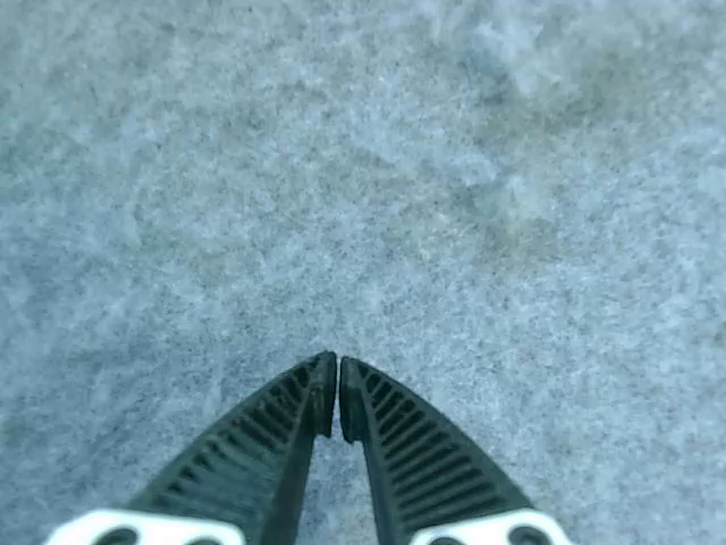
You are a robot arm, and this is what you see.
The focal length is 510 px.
Pixel (141, 337) is how far from the camera in centimetres? Format: JSON
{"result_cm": 14.4}
Is pixel (221, 94) set back farther from the camera than pixel (474, 501)? Format: JSON
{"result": true}
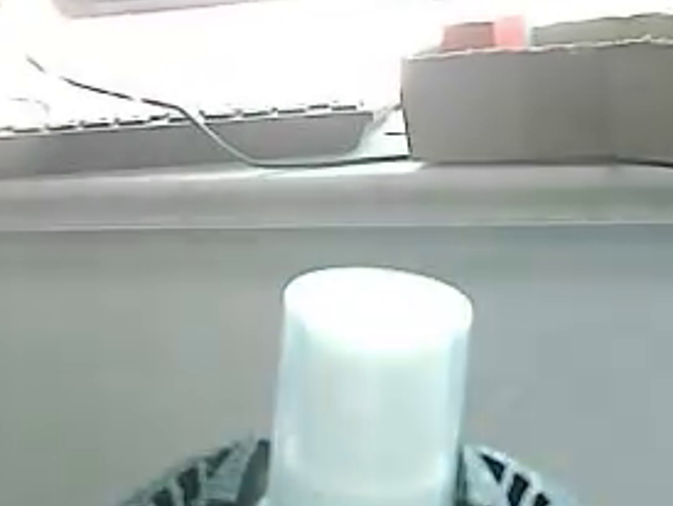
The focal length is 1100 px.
Pixel (494, 77) is how far from the camera in centimetres? Format: JSON
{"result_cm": 46.4}
Is pixel (445, 411) set back farther from the camera than pixel (212, 185)? Format: JSON
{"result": false}
